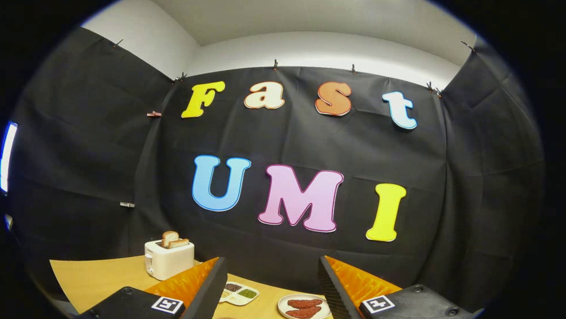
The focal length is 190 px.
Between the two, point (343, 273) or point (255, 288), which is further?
point (255, 288)

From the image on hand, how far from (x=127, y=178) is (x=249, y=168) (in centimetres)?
86.2

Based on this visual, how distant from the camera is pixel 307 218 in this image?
75.1 cm

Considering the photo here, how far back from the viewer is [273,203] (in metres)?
0.799

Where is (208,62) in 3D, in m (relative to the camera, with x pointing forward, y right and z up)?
(1.396, -0.654, 1.041)

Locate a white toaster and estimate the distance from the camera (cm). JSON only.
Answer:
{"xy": [168, 259], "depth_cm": 49.1}

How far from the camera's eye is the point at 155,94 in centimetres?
115.3

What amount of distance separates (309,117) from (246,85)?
50.6 cm

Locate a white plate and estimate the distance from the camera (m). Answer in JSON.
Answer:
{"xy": [304, 308], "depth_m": 0.447}

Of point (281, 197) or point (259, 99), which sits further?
point (259, 99)

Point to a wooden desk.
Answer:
(94, 278)

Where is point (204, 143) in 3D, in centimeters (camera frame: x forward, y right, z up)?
(99.8, -43.9, 11.6)

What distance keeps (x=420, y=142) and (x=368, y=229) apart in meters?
0.575

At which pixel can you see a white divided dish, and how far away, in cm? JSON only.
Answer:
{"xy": [239, 294], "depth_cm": 47.0}

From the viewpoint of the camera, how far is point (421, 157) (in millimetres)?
747

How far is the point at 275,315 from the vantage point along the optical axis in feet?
1.236

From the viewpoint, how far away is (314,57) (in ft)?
3.742

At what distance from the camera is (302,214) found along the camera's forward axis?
761 millimetres

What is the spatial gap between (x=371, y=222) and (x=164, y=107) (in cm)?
161.8

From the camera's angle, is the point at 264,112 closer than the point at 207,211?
No

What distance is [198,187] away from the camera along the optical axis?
0.903 m
